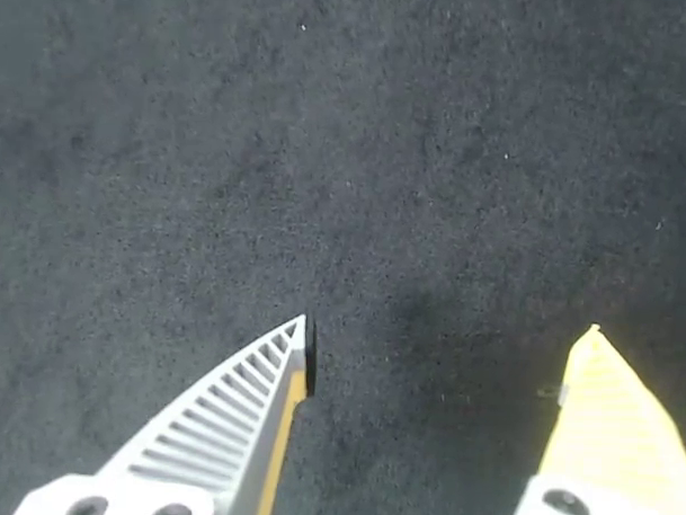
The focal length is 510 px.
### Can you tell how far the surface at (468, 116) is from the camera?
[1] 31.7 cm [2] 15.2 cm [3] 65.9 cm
2

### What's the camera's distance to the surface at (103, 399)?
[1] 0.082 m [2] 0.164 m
2

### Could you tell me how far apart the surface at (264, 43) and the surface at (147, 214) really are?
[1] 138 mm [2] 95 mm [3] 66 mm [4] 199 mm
3

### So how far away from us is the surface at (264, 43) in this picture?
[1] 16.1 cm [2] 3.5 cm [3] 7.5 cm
1

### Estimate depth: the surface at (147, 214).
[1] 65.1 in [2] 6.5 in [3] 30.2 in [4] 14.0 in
2

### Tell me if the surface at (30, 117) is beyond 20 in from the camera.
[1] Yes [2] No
2

